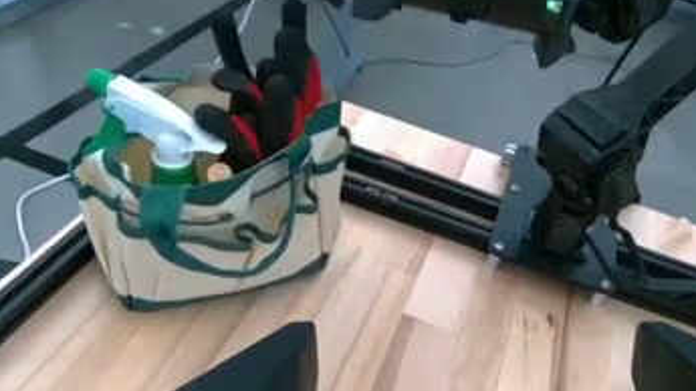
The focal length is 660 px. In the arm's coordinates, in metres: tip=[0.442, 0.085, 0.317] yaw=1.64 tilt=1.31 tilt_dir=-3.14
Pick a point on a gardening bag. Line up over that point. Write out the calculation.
Gardening bag: pixel (206, 248)
Where the gripper would land: below the picture
Offset right in the picture ≈ -0.111 m
Offset up in the picture ≈ 0.274 m
Picture right, in the arm's axes = (cos(yaw), sin(yaw)) = (cos(1.64), sin(1.64)) = (-0.069, 0.998)
Picture up, in the arm's axes = (-sin(yaw), cos(yaw)) = (-0.998, -0.069)
Move = offset right · picture right + offset up · picture up = -0.111 · (-0.069, 0.998) + 0.274 · (-0.998, -0.069) = (-0.266, -0.130) m
New position = tip + move = (0.442, 0.085) + (-0.266, -0.130) = (0.176, -0.045) m
Length of the move = √((-0.266)² + (-0.130)²) = 0.296 m
Lined up before the move (within 0.02 m)? 0.296 ≥ 0.02, so no
